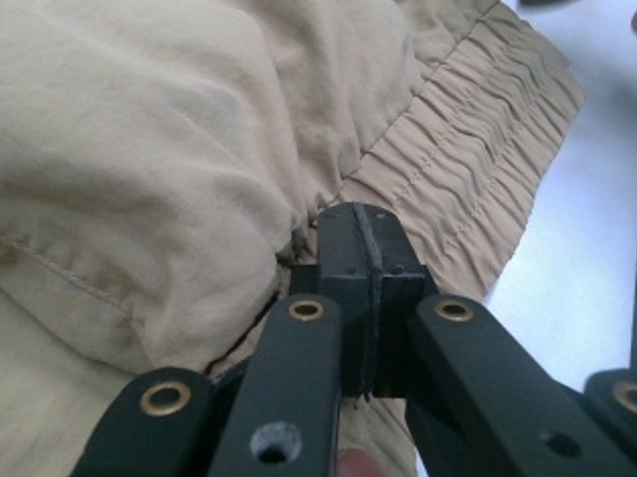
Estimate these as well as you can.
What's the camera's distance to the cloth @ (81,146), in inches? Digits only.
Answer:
3.1
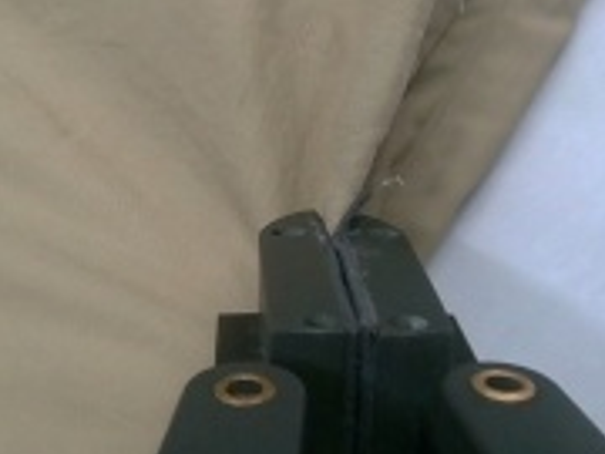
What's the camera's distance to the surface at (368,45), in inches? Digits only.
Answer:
4.7
